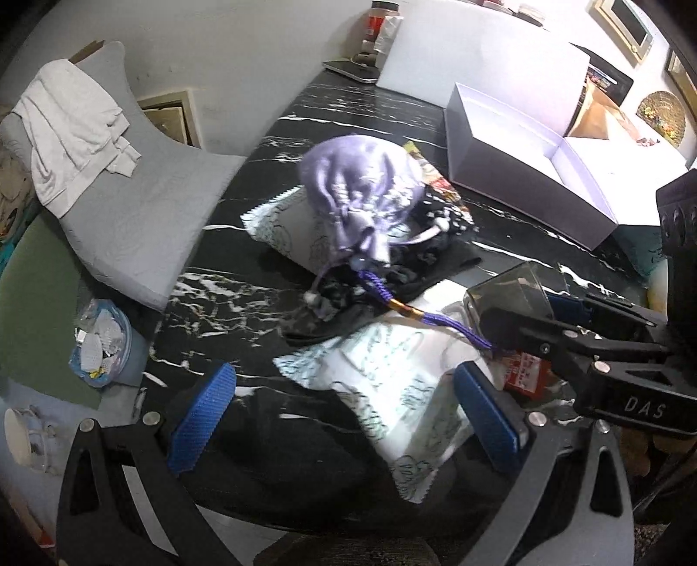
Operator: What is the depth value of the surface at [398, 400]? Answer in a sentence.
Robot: The surface at [398, 400] sits about 4.3 inches away.
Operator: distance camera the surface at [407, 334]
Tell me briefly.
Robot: 4.7 inches, roughly.
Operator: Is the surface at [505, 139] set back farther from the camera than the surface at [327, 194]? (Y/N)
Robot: Y
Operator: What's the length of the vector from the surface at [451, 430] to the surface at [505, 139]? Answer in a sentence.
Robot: That's roughly 17.2 inches.
